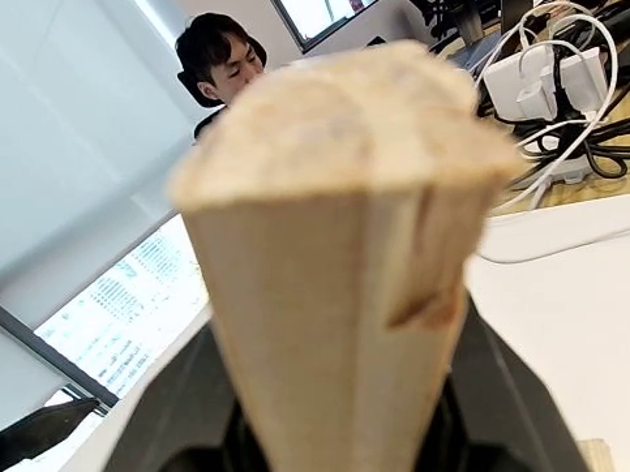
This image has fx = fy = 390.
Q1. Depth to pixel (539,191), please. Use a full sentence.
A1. From the look of it, pixel (539,191) is 40.7 centimeters from the camera.

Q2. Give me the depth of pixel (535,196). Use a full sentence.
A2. The picture puts pixel (535,196) at a depth of 40.5 centimeters.

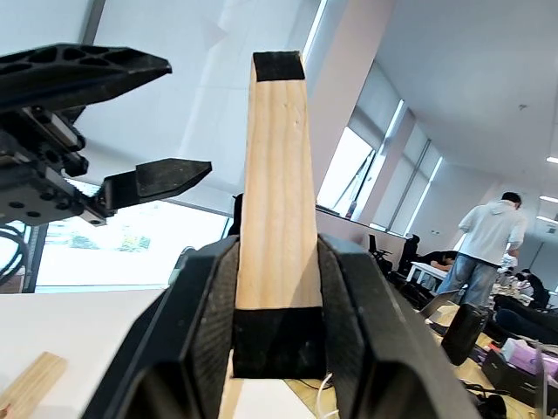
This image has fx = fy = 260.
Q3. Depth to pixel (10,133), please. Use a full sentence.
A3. From the look of it, pixel (10,133) is 13.6 centimeters from the camera.

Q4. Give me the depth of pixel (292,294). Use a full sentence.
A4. The picture puts pixel (292,294) at a depth of 9.1 centimeters.

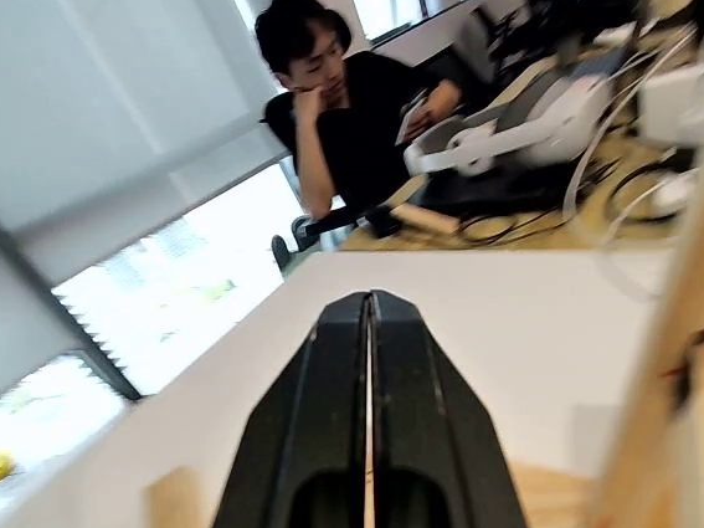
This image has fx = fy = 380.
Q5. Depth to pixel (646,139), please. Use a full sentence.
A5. From the look of it, pixel (646,139) is 46.9 centimeters from the camera.

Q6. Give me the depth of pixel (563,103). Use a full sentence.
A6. The picture puts pixel (563,103) at a depth of 50.4 centimeters.

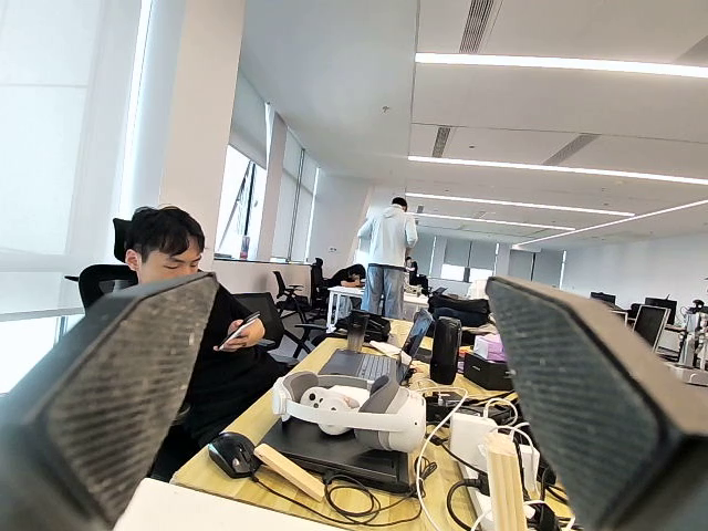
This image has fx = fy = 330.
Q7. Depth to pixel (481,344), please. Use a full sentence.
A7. From the look of it, pixel (481,344) is 124.3 centimeters from the camera.

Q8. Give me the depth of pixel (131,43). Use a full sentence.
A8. The picture puts pixel (131,43) at a depth of 134.2 centimeters.

